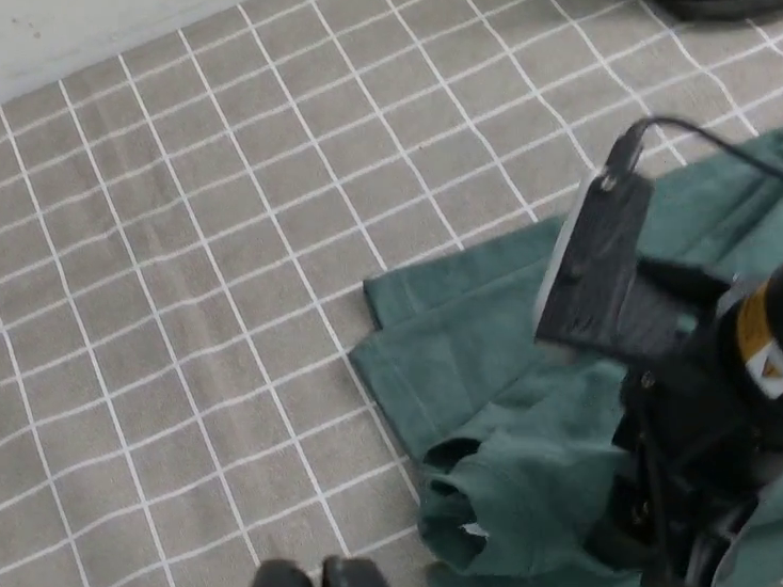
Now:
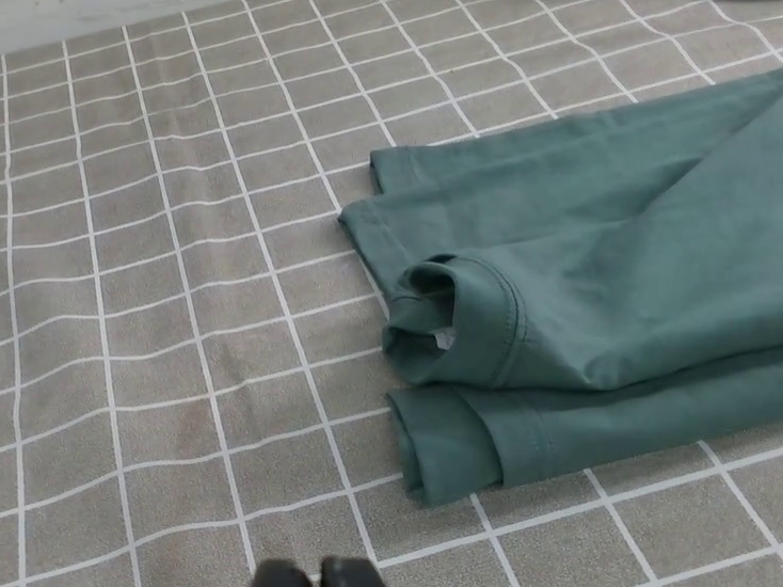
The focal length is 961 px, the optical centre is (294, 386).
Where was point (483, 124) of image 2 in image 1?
[463, 226]
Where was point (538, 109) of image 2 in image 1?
[514, 203]
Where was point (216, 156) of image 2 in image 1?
[205, 281]
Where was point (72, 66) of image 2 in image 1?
[20, 149]
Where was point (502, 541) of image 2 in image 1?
out of view
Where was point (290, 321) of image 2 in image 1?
[324, 503]
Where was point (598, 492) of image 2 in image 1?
out of view
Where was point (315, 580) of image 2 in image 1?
on the gripper
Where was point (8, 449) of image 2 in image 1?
out of view
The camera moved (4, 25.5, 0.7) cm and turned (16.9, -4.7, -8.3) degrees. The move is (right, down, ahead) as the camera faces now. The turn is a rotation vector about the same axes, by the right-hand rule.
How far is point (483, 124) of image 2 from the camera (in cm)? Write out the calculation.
In image 1: (463, 226)
Lens distortion: small
Corrected for the turn = (463, 226) rotated by (-16.9, 4.7, 8.3) degrees = (547, 543)
Shift in y = 543 - 124 = 419 px
Pixels from centre = 543 - 386 = 157 px
Depth = (focal length * move down - pixels from centre * move ahead) / shift = (961 * 25.5 - 157 * 0.7) / 419 = (24505.5 - 109.9) / 419 = 24395.6 / 419 = 58.2 cm
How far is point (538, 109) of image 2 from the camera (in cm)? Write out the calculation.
In image 1: (514, 203)
Lens distortion: small
Corrected for the turn = (514, 203) rotated by (-16.9, 4.7, 8.3) degrees = (601, 527)
Shift in y = 527 - 109 = 418 px
Pixels from centre = 527 - 386 = 141 px
Depth = (focal length * move down - pixels from centre * move ahead) / shift = (961 * 25.5 - 141 * 0.7) / 418 = (24505.5 - 98.7) / 418 = 24406.8 / 418 = 58.4 cm
